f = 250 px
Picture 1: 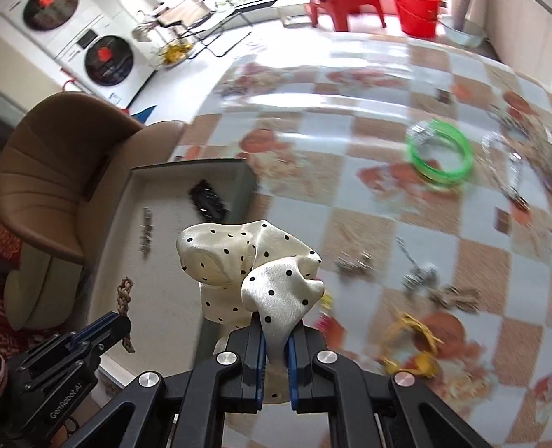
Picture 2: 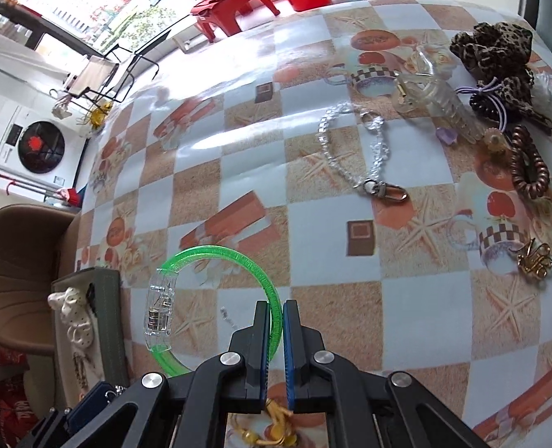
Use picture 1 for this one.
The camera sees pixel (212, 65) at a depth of 156.3 centimetres.
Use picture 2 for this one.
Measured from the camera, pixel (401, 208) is 16.5 centimetres away.
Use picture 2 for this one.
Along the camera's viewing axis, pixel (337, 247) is 17.7 centimetres out.
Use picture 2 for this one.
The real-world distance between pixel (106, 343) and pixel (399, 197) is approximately 32.8 centimetres.
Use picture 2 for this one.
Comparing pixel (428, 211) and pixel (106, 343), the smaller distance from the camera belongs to pixel (428, 211).
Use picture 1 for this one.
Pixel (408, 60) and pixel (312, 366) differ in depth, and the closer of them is pixel (312, 366).
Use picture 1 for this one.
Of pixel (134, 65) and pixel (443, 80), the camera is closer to pixel (443, 80).
